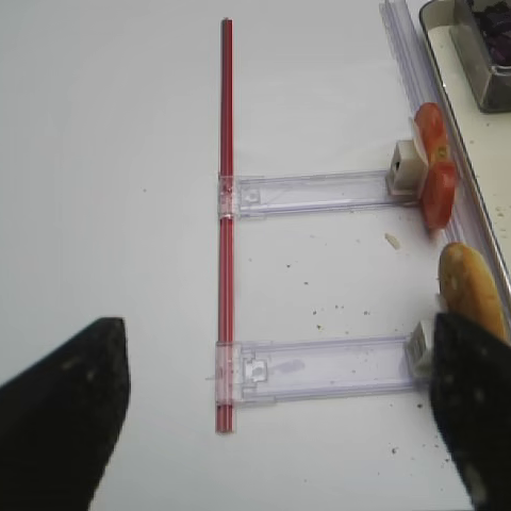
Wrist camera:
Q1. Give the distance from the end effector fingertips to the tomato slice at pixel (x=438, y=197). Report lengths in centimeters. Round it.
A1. 25

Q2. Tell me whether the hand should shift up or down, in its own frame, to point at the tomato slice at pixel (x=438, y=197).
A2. down

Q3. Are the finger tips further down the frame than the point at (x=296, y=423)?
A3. no

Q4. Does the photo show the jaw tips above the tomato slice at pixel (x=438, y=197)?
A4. no

